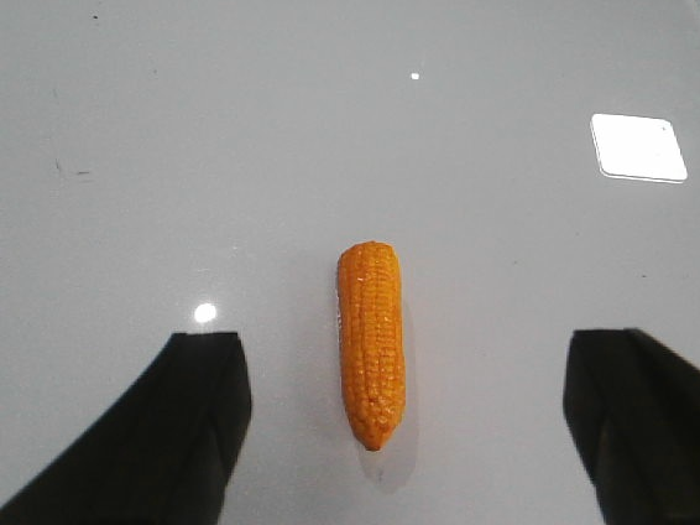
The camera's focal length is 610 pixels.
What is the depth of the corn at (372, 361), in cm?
38.8
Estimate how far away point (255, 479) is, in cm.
35.4
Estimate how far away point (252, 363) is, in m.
0.400
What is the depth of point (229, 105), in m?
0.558
